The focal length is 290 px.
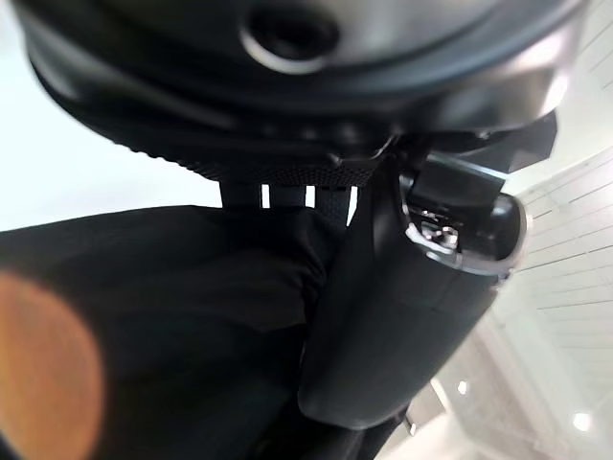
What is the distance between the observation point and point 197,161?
75mm

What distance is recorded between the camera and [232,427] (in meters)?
0.09

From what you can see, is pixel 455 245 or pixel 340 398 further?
pixel 340 398

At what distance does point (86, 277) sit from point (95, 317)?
16mm

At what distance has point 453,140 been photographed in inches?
2.42

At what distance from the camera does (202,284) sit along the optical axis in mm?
107

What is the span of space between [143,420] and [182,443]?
14mm

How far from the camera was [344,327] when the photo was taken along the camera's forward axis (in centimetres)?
8.4

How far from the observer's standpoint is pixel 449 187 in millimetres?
64

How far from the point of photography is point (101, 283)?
106mm

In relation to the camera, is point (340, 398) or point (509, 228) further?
point (340, 398)

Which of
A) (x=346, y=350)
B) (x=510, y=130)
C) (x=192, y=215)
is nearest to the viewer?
(x=510, y=130)

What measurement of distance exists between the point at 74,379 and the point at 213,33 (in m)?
0.11

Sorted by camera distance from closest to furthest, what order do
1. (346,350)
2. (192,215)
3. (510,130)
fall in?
(510,130) → (346,350) → (192,215)

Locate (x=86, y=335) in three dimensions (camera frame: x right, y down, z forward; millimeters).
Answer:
(-79, 32, 99)

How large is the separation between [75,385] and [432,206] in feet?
0.39

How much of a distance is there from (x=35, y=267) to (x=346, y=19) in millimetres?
134

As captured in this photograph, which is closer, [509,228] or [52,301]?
[509,228]

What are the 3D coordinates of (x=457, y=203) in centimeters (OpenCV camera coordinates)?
(3.1, -0.9, 6.7)

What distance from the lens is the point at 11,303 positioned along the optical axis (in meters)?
0.10

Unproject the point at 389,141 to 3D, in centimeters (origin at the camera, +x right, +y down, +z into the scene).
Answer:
(1.5, -2.2, 6.4)

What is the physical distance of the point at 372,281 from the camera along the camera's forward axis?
0.241ft

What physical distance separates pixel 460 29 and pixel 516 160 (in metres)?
0.03
